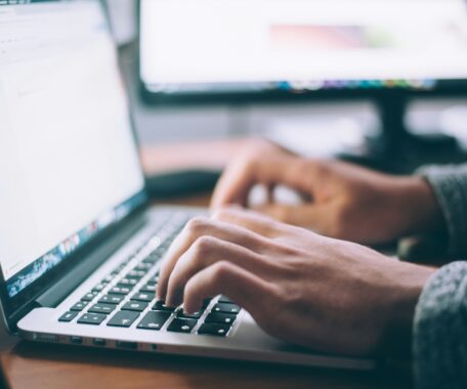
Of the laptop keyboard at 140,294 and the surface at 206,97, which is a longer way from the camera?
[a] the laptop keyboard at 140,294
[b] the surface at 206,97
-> [b] the surface at 206,97
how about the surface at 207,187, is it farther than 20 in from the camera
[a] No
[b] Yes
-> [b] Yes
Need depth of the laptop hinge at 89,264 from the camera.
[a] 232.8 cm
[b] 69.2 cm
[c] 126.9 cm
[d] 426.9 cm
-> [b] 69.2 cm
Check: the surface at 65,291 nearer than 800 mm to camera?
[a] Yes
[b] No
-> [a] Yes
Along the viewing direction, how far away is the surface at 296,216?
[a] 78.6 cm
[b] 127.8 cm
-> [a] 78.6 cm
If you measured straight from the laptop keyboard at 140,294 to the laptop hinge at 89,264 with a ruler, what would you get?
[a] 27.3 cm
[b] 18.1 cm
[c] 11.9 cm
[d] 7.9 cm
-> [d] 7.9 cm
